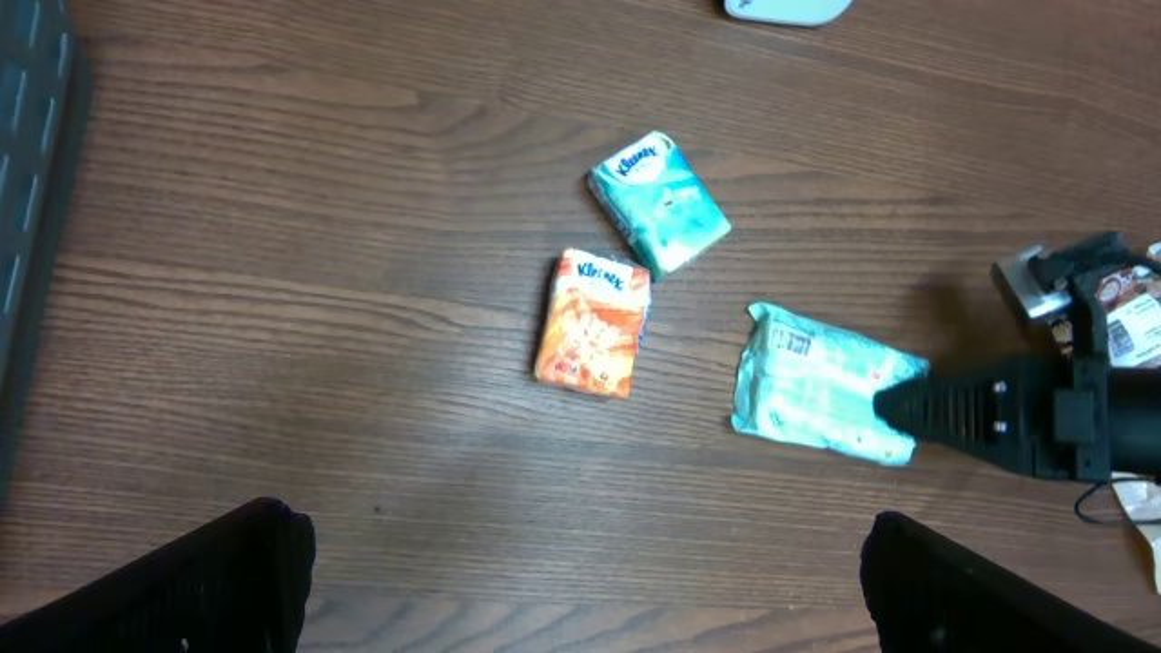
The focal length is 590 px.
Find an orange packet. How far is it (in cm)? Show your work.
Position in the image: (599, 305)
Opposite edges: (579, 388), (609, 259)
Apparent size = sqrt((609 - 579)^2 + (388 - 259)^2) = 132 px
Actual size: about 7.2 cm
Depth = focal length * actual size / apparent size = 590 * 7.2 / 132 = 32.2 cm
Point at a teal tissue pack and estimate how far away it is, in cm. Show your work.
Position in the image: (646, 187)
Opposite edges: (622, 150), (696, 256)
Apparent size = sqrt((696 - 622)^2 + (256 - 150)^2) = 129 px
Actual size: about 7.4 cm
Depth = focal length * actual size / apparent size = 590 * 7.4 / 129 = 33.8 cm
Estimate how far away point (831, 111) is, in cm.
40.6
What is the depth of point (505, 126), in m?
0.353
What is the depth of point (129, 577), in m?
0.066
